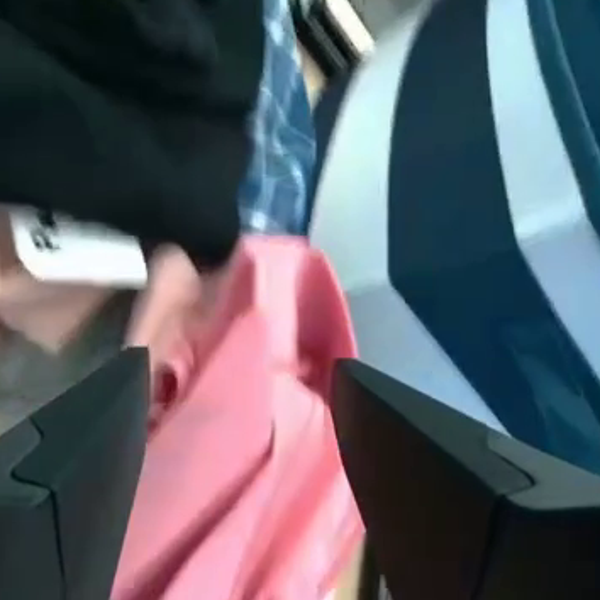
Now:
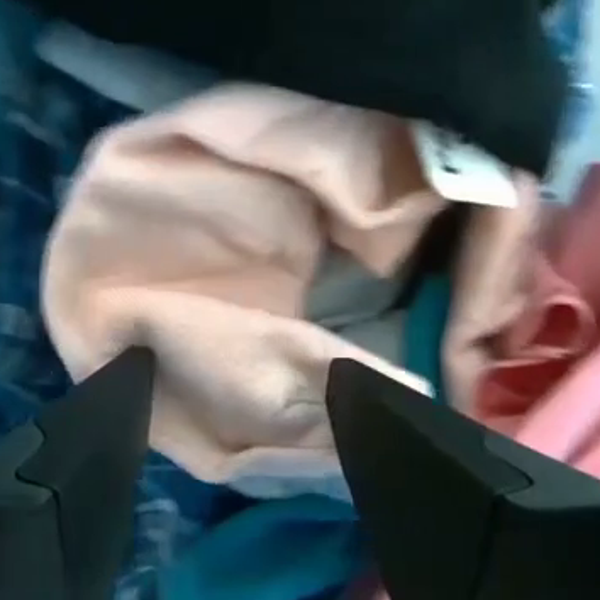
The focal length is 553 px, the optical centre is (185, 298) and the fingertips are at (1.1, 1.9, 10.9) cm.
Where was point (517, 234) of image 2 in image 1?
[169, 303]
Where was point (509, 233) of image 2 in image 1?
[159, 302]
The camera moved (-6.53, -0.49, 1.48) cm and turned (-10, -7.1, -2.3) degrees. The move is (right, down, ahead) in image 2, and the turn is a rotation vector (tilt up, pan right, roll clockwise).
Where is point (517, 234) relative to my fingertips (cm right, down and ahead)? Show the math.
In image 1: (169, 303)
Lens distortion: small
Without the rotation = (169, 303) rotated by (10, 7.1, 2.3) degrees = (240, 206)
Parallax in x = 240 - 517 = -277 px
Pixels from centre = 240 - 185 = 55 px
Depth = (focal length * move right - pixels from centre * move ahead) / parallax = (553 * (-6.53) - 55 * 1.48) / (-277) = (-3611.09 - 81.4) / (-277) = -3692.49 / (-277) = 13.3 cm
Right of the camera = (x - centre x) * depth / focal length = (517 - 185) * 13.3 / 553 = 8.0 cm
Down from the camera = (y - centre y) * depth / focal length = (234 - 298) * 13.3 / 553 = -1.5 cm
Offset = (right, down, depth) - fingertips = (8.0, -1.5, 13.3) - (1.1, 1.9, 10.9) = (6.9, -3.4, 2.4) cm
Between the fingers? no
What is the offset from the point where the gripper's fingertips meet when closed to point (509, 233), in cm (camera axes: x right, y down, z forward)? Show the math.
In image 1: (159, 302)
Lens distortion: small
Without the rotation = (159, 302) rotated by (10, 7.1, 2.3) degrees = (230, 205)
Parallax in x = 230 - 509 = -279 px
Pixels from centre = 230 - 185 = 45 px
Depth = (focal length * move right - pixels from centre * move ahead) / parallax = (553 * (-6.53) - 45 * 1.48) / (-279) = (-3611.09 - 66.6) / (-279) = -3677.69 / (-279) = 13.2 cm
Right of the camera = (x - centre x) * depth / focal length = (509 - 185) * 13.2 / 553 = 7.7 cm
Down from the camera = (y - centre y) * depth / focal length = (233 - 298) * 13.2 / 553 = -1.6 cm
Offset = (right, down, depth) - fingertips = (7.7, -1.6, 13.2) - (1.1, 1.9, 10.9) = (6.6, -3.5, 2.3) cm
Between the fingers? no
